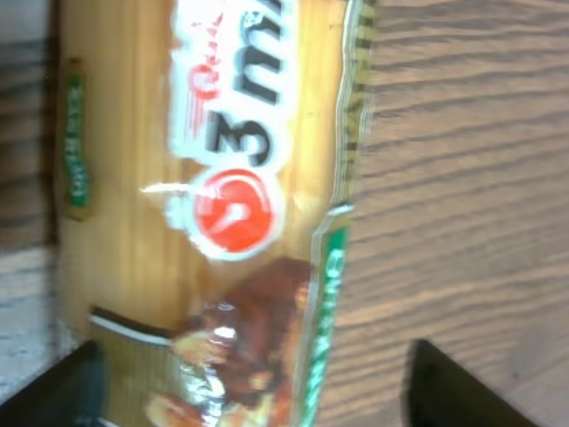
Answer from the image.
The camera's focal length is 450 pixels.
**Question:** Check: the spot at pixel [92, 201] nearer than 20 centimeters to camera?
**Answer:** yes

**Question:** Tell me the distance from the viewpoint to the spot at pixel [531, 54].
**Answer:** 19.5 centimeters

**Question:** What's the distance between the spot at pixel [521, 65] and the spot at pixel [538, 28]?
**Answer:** 1.6 centimeters

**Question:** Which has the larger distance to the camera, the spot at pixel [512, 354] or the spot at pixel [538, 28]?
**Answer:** the spot at pixel [512, 354]

